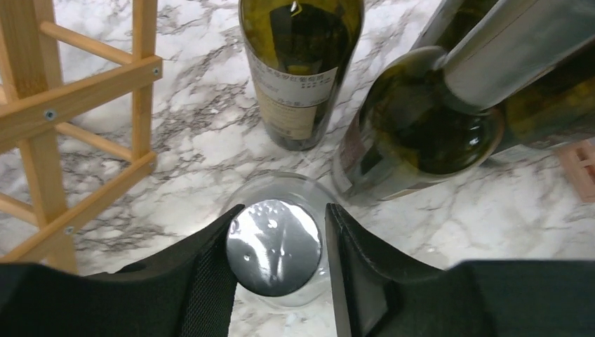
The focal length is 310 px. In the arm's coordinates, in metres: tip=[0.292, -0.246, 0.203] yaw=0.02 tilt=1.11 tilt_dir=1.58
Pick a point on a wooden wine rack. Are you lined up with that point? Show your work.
Wooden wine rack: at (42, 102)
Going straight down, the gripper lands at: (285, 210)
Gap right in the picture ≈ -0.148 m
Gap up in the picture ≈ 0.068 m
Picture right, in the arm's axes = (cos(yaw), sin(yaw)) = (cos(0.02), sin(0.02)) = (1.000, 0.020)
Picture up, in the arm's axes = (-sin(yaw), cos(yaw)) = (-0.020, 1.000)
Move = gap right * picture right + gap up * picture up = -0.148 * (1.000, 0.020) + 0.068 * (-0.020, 1.000) = (-0.149, 0.065) m
New position = tip + move = (0.292, -0.246) + (-0.149, 0.065) = (0.143, -0.181) m
Distance to move = sqrt((-0.149)^2 + 0.065^2) = 0.163 m
Lined up (within 0.02 m)? 0.163 >= 0.02, so no
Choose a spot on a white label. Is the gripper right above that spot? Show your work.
White label: at (300, 91)
Going straight down, the gripper lands at: (285, 210)
Gap right in the picture ≈ 0.009 m
Gap up in the picture ≈ 0.080 m
Picture right, in the arm's axes = (cos(yaw), sin(yaw)) = (cos(0.02), sin(0.02)) = (1.000, 0.020)
Picture up, in the arm's axes = (-sin(yaw), cos(yaw)) = (-0.020, 1.000)
Move = gap right * picture right + gap up * picture up = 0.009 * (1.000, 0.020) + 0.080 * (-0.020, 1.000) = (0.007, 0.080) m
New position = tip + move = (0.292, -0.246) + (0.007, 0.080) = (0.299, -0.166) m
Distance to move = sqrt(0.007^2 + 0.080^2) = 0.080 m
Lined up (within 0.02 m)? 0.080 >= 0.02, so no
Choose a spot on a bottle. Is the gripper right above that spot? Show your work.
Bottle: at (424, 133)
Going straight down, the gripper lands at: (285, 210)
Gap right in the picture ≈ 0.067 m
Gap up in the picture ≈ 0.035 m
Picture right, in the arm's axes = (cos(yaw), sin(yaw)) = (cos(0.02), sin(0.02)) = (1.000, 0.020)
Picture up, in the arm's axes = (-sin(yaw), cos(yaw)) = (-0.020, 1.000)
Move = gap right * picture right + gap up * picture up = 0.067 * (1.000, 0.020) + 0.035 * (-0.020, 1.000) = (0.066, 0.036) m
New position = tip + move = (0.292, -0.246) + (0.066, 0.036) = (0.358, -0.210) m
Distance to move = sqrt(0.066^2 + 0.036^2) = 0.075 m
Lined up (within 0.02 m)? 0.075 >= 0.02, so no
